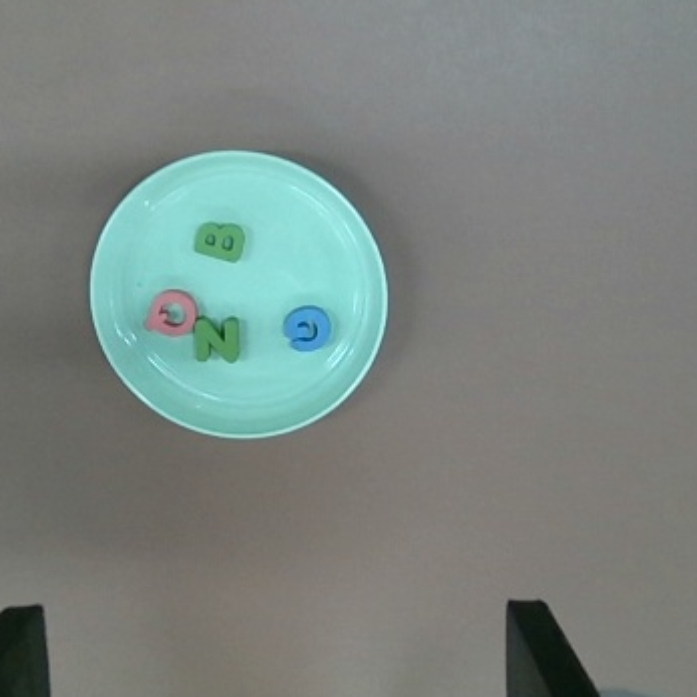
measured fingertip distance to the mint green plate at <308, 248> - 383 mm.
